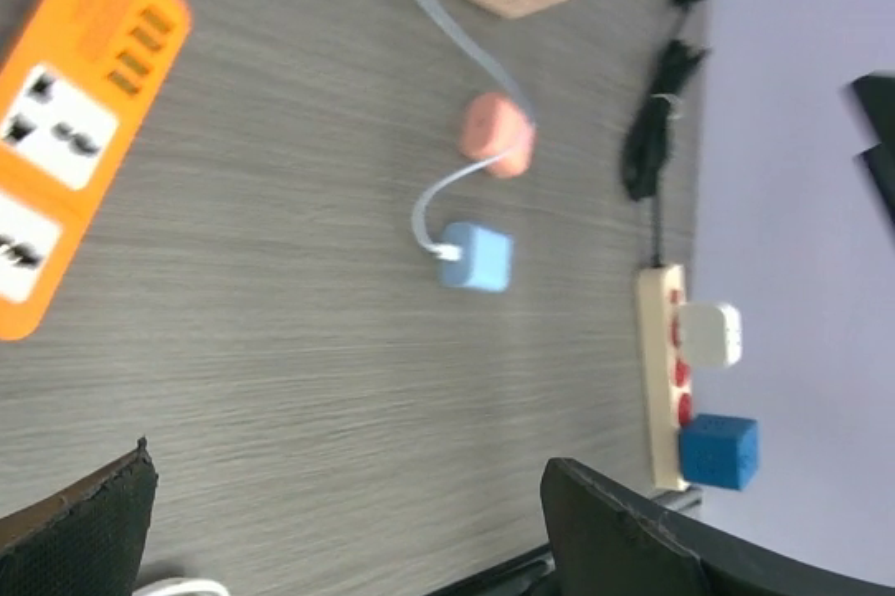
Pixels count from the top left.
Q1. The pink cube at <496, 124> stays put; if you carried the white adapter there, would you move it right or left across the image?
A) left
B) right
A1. A

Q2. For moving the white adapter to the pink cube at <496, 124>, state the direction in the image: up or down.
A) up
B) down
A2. A

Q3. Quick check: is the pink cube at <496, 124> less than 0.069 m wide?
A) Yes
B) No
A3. A

